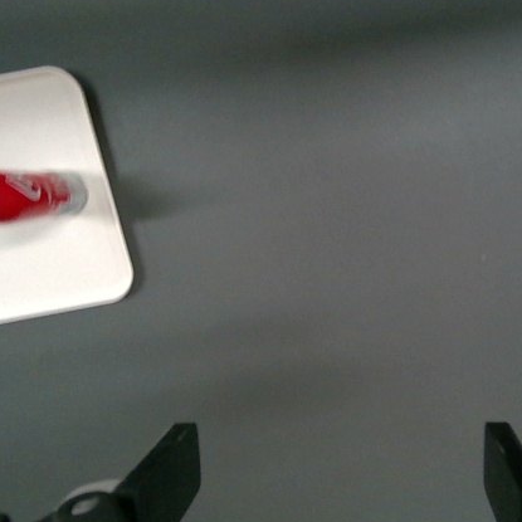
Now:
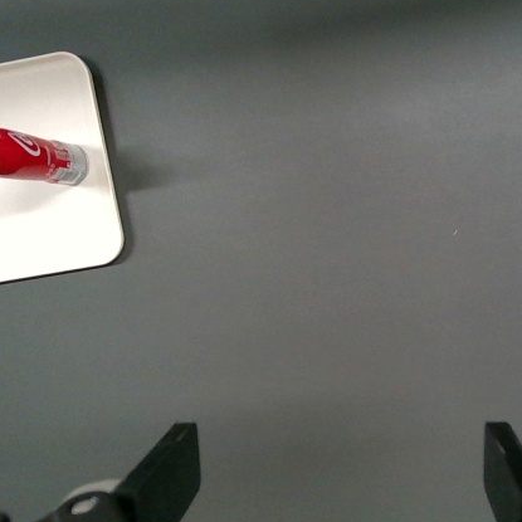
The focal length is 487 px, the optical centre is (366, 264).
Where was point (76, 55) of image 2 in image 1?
[64, 70]
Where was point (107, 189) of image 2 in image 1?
[111, 219]
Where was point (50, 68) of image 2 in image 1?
[36, 85]
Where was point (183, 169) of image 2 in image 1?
[193, 195]
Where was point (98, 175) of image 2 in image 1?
[100, 204]
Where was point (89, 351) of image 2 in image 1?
[104, 387]
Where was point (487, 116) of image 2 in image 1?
[515, 135]
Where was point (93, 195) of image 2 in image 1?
[96, 226]
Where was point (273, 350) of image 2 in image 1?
[299, 378]
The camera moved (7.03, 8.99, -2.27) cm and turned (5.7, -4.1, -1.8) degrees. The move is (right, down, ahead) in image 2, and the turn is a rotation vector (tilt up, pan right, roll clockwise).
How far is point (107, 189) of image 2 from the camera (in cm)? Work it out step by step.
Same point in image 1: (111, 219)
Lens distortion: small
Without the rotation = (111, 219) rotated by (-5.7, 4.1, 1.8) degrees = (156, 261)
Parallax in y = 261 - 189 = 72 px
Pixels from centre = 261 - 264 = -3 px
Depth = (focal length × move down - pixels from centre × move ahead) / parallax = (487 × 8.99 - (-3) × (-2.27)) / 72 = (4378.13 - 6.81) / 72 = 4371.32 / 72 = 60.7 cm
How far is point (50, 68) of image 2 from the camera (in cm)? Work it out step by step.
Same point in image 1: (36, 85)
Lens distortion: small
Without the rotation = (36, 85) rotated by (-5.7, 4.1, 1.8) degrees = (98, 136)
Parallax in y = 136 - 68 = 68 px
Pixels from centre = 136 - 264 = -128 px
Depth = (focal length × move down - pixels from centre × move ahead) / parallax = (487 × 8.99 - (-128) × (-2.27)) / 68 = (4378.13 - 290.56) / 68 = 4087.57 / 68 = 60.1 cm
